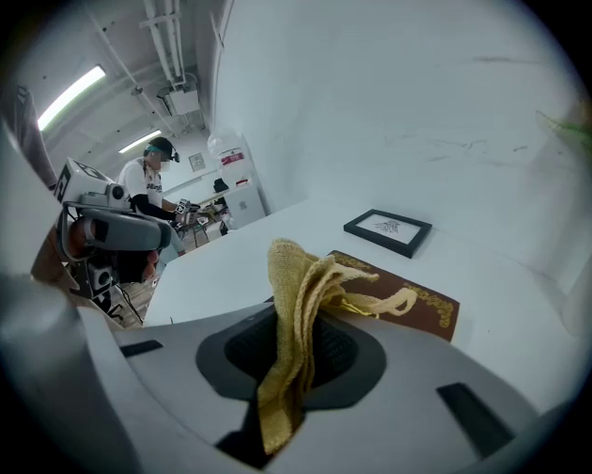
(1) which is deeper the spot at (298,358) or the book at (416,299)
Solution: The book at (416,299) is further.
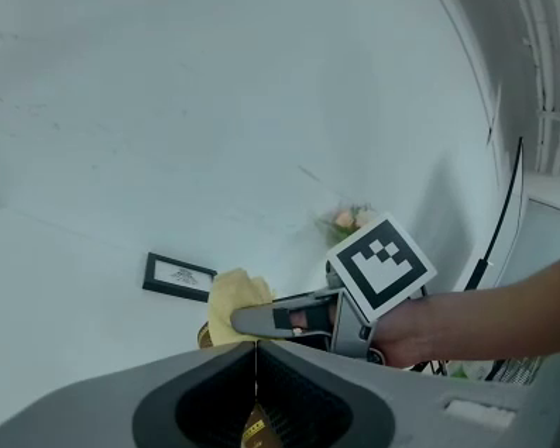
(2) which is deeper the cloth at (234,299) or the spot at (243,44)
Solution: The spot at (243,44) is further.
